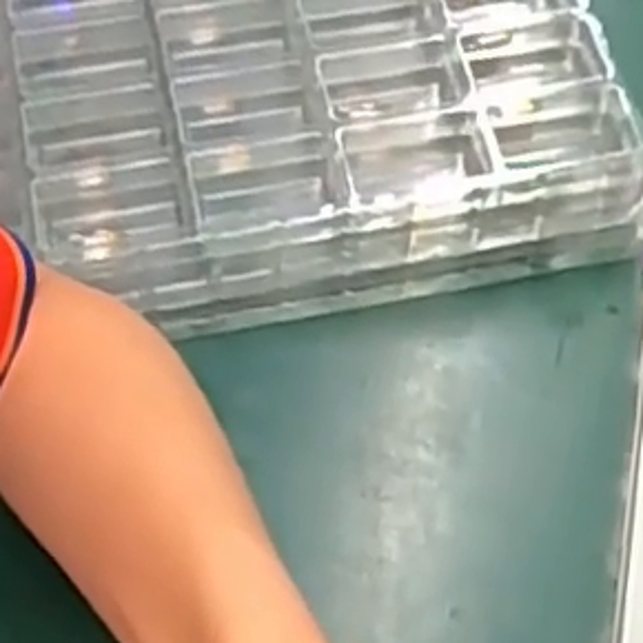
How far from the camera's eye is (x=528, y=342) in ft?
1.60

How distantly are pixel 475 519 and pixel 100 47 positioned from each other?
243mm

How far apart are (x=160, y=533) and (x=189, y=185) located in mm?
212

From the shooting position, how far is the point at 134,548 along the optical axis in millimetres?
307

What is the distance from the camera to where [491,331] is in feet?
1.62

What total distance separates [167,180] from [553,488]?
7.29 inches

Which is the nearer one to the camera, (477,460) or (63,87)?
(477,460)

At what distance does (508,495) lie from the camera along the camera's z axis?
0.46m

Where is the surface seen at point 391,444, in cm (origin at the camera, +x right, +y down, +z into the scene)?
(2.6, 4.5, 45.8)

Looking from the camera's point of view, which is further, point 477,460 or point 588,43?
point 588,43

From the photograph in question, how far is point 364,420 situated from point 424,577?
6.5cm

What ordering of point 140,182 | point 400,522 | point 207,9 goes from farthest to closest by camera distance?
point 207,9 → point 140,182 → point 400,522

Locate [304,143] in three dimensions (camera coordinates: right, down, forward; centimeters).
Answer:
(-0.6, -6.8, 48.4)

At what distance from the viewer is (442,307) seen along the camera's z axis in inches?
19.58

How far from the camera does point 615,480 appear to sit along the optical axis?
0.45m

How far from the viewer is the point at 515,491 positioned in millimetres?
457

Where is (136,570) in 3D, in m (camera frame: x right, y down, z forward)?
(-0.044, 0.060, 0.304)

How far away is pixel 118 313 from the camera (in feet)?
1.29

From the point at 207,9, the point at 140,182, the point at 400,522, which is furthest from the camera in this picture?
the point at 207,9

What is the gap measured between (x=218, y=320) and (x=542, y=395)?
127 mm

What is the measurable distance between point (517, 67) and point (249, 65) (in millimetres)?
112

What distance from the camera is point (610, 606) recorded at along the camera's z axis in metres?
0.43

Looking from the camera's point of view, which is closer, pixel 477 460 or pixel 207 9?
pixel 477 460
